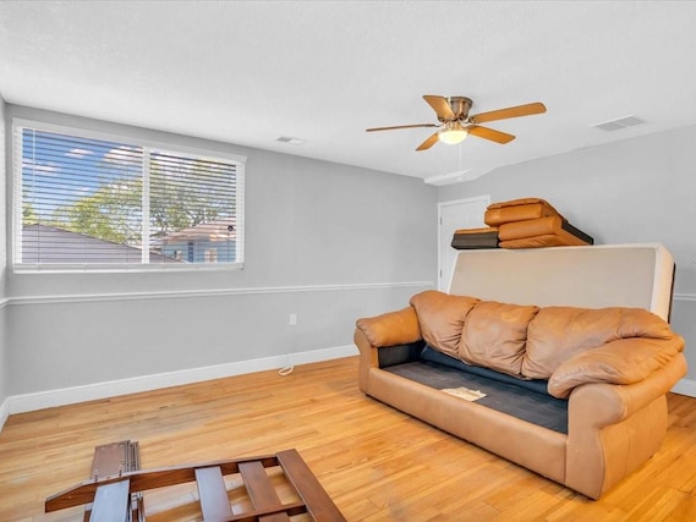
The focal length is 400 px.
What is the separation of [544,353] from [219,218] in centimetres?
310

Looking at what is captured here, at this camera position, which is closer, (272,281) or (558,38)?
(558,38)

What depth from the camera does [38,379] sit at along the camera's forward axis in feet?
10.5

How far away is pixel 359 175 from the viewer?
4.97 m

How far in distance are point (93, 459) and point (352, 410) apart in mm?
1664

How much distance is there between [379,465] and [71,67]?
9.76ft

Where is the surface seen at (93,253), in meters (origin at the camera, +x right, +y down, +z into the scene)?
(-2.09, -0.06, 3.41)

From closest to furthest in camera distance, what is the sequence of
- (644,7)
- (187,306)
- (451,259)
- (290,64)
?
1. (644,7)
2. (290,64)
3. (187,306)
4. (451,259)

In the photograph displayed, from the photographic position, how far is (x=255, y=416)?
3015 mm

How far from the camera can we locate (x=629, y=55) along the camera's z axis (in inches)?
86.1

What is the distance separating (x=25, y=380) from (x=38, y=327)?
0.41m

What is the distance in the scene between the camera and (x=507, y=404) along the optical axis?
95.4 inches

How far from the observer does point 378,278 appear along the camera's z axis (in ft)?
17.0

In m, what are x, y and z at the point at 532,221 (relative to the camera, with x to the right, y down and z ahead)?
(1.56, -0.33, 3.34)

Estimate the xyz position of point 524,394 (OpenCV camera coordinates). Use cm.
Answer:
(115, 87, 259)

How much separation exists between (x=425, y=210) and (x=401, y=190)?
50 cm

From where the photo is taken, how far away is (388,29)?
6.62 feet

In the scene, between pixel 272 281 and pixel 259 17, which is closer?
pixel 259 17

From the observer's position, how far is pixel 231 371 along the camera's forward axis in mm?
4030

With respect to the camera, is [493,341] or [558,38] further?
[493,341]

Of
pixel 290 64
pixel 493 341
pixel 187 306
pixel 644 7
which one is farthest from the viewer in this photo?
pixel 187 306

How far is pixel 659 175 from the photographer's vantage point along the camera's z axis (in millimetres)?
3507

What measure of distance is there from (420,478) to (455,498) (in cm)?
23
